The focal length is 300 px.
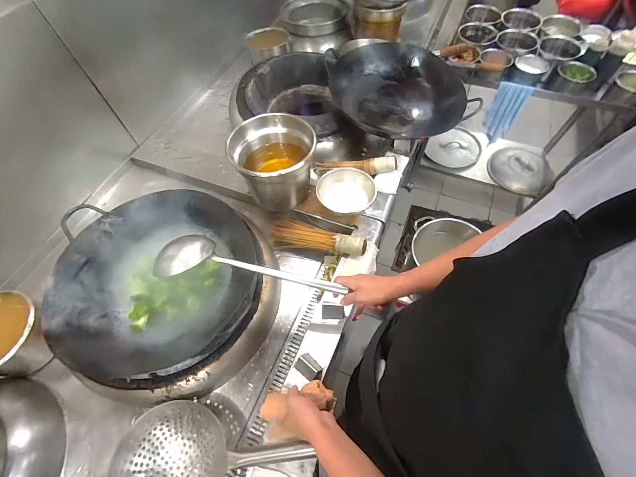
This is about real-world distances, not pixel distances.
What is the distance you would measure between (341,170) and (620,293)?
79.0 cm

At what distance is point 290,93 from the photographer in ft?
4.177

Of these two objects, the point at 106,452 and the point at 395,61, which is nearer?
the point at 106,452

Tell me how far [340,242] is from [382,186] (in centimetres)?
26.8

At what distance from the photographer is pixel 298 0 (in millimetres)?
1461

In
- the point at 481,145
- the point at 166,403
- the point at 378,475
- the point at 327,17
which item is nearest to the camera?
the point at 378,475

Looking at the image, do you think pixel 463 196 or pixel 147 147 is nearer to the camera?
pixel 147 147

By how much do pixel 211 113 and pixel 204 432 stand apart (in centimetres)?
114.4

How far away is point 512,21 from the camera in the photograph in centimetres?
125.6

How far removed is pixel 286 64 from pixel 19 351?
3.999 ft

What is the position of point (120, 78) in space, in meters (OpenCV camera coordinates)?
(-0.769, -0.622, 1.171)

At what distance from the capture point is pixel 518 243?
258 mm

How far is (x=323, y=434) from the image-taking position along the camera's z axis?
0.470m

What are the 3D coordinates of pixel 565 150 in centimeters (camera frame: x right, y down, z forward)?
(152.3, -54.2, 184.9)

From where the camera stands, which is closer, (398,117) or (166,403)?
(166,403)

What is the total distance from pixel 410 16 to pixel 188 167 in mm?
1442

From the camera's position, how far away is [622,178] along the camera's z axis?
0.722ft

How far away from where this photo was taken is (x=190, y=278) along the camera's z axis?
0.727m

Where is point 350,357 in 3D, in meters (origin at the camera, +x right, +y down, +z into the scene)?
(0.158, 0.581, 1.466)

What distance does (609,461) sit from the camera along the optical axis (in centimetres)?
13.9

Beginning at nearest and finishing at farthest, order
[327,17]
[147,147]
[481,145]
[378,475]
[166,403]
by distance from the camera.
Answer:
[378,475]
[166,403]
[147,147]
[327,17]
[481,145]

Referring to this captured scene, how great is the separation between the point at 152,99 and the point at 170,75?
13.0cm

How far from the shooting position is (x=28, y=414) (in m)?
0.711
